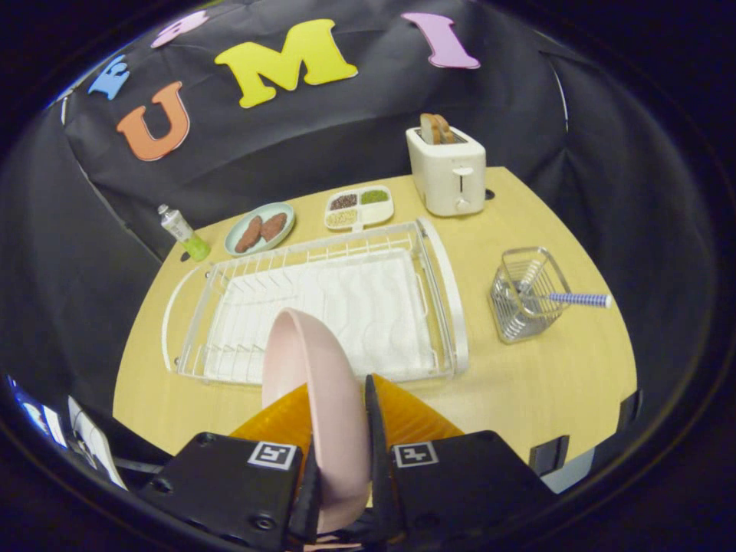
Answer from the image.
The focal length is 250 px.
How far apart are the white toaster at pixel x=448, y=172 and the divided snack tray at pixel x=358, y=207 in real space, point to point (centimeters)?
~24.1 cm.

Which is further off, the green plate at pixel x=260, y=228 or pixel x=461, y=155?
The green plate at pixel x=260, y=228.

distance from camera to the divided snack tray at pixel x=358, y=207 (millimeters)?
~563 mm.

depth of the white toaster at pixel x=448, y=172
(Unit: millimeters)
~391 mm.

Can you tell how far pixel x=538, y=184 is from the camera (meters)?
~0.715 m.

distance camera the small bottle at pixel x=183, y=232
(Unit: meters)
~0.507 m.

